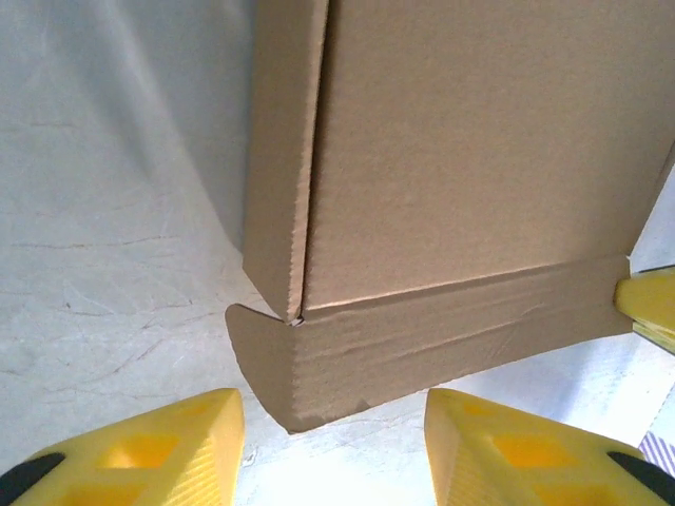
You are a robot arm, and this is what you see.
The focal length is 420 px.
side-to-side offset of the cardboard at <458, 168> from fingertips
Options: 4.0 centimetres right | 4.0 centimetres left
4.0 centimetres right
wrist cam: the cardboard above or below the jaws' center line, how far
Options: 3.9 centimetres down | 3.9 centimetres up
3.9 centimetres up
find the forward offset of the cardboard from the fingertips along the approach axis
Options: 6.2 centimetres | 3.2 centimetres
6.2 centimetres
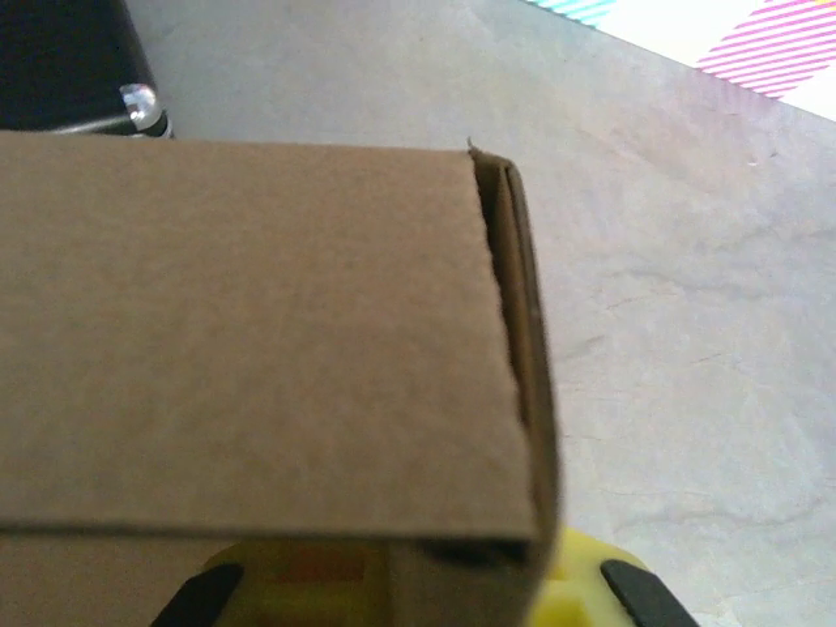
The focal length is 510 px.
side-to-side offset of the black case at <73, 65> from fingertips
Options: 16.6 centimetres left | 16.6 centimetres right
16.6 centimetres left
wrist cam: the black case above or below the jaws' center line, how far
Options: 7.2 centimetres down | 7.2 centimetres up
7.2 centimetres up
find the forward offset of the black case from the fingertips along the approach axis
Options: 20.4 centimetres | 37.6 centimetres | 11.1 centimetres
20.4 centimetres
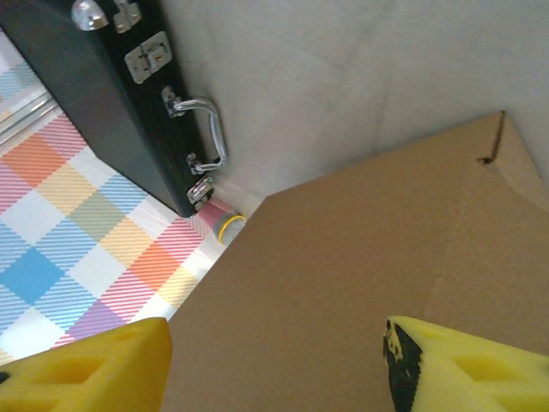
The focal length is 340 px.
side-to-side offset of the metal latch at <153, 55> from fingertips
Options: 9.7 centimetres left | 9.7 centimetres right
9.7 centimetres left
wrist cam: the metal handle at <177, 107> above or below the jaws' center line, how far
1.7 centimetres up
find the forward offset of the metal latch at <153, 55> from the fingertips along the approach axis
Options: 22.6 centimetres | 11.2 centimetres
22.6 centimetres
